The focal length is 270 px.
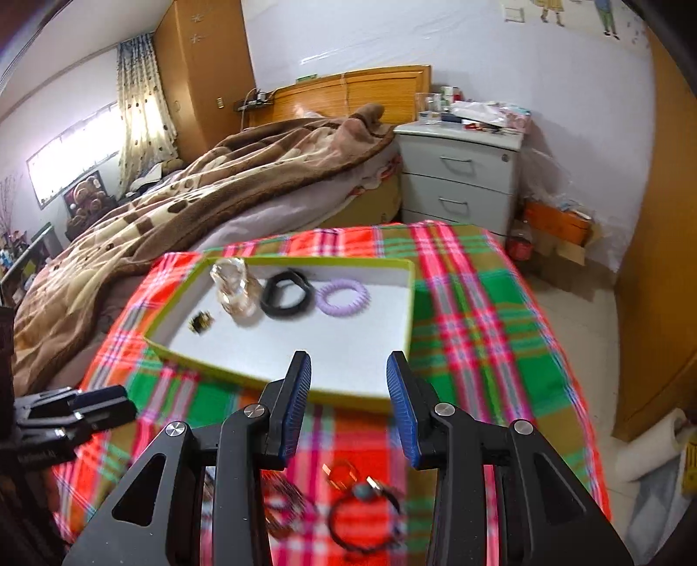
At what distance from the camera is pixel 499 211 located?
700 millimetres

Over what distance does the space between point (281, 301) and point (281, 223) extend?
1.257ft

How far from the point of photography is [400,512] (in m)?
0.13

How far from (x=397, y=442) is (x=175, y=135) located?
274.6 centimetres

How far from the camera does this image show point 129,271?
1.415 feet

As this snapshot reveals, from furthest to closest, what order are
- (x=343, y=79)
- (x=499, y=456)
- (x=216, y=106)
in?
(x=216, y=106)
(x=343, y=79)
(x=499, y=456)

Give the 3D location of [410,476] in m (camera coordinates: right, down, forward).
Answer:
(0.044, 0.126, 0.149)

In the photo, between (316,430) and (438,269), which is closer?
(316,430)

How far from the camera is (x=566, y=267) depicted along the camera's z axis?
2.660 ft

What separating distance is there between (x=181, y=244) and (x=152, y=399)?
40.9cm

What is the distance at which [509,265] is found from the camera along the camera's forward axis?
0.948 ft

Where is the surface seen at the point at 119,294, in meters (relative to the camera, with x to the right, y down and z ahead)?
(-0.492, 0.004, 0.428)

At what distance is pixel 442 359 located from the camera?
0.21 meters

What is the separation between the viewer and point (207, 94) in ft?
4.44

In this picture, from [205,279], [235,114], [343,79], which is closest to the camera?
[205,279]

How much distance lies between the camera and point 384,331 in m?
0.24

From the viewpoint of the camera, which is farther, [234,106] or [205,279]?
[234,106]

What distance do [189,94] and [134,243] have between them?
1.56 meters

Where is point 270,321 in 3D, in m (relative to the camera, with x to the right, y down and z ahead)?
(-0.080, 0.030, 0.273)

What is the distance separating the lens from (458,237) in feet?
1.13

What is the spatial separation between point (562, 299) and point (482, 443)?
1150mm

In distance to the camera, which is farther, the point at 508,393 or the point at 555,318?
the point at 555,318
